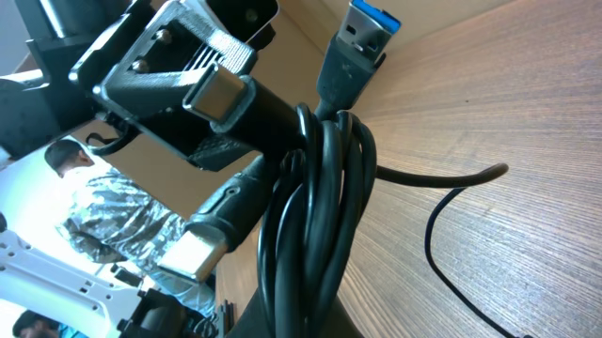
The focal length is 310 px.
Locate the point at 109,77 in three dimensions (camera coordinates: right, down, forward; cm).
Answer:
(-9.4, -4.5, 15.0)

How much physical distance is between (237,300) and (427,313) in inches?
16.34

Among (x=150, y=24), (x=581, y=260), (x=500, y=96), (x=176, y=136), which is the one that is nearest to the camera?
(x=150, y=24)

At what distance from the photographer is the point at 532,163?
28.2cm

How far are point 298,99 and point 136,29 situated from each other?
2.598 ft

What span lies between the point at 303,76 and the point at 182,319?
0.732 m

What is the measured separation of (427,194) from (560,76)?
0.187 metres

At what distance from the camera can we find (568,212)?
0.231 metres

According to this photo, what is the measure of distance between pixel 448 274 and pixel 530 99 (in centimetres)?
22.3

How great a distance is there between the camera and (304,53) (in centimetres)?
93.2

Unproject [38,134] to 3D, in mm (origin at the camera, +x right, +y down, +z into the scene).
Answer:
(-204, -26, 237)

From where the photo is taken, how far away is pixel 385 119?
0.602 meters

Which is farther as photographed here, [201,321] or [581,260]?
[201,321]

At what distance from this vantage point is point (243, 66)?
0.129m

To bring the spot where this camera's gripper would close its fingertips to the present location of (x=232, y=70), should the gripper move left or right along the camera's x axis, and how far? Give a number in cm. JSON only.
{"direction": "left", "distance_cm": 2.8}

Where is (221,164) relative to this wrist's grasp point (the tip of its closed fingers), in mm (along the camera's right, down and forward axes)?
(-49, -37, 100)

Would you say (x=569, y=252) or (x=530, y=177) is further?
(x=530, y=177)

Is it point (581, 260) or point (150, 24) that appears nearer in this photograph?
point (150, 24)

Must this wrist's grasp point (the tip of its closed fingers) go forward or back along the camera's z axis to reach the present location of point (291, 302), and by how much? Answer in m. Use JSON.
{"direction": "back", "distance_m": 0.021}

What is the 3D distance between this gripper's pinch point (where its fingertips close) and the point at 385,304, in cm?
25.4

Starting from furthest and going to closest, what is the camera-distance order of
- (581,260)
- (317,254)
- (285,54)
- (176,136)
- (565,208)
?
(285,54), (565,208), (581,260), (176,136), (317,254)

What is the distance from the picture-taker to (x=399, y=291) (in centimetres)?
30.5

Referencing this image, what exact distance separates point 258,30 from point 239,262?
0.602 metres

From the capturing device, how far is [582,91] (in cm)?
29.1

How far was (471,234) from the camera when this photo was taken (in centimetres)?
28.4

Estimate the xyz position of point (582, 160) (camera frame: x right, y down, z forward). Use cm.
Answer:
(23.4, -0.7, 24.8)

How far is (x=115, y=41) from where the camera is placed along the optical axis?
0.165 m
